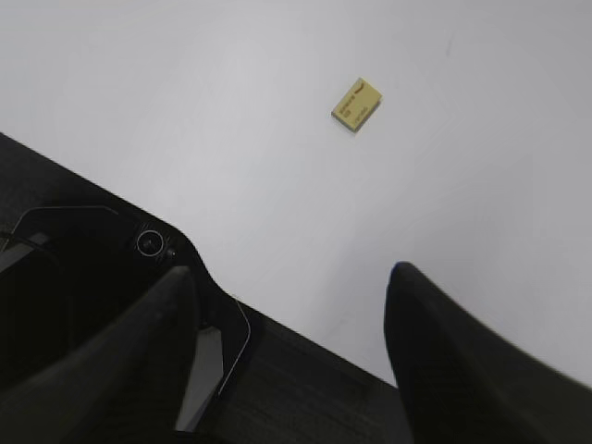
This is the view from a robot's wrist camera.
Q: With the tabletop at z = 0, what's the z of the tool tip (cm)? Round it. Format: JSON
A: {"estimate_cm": 21}
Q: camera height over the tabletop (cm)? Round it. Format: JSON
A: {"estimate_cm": 33}
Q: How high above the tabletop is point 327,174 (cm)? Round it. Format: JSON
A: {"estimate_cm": 0}
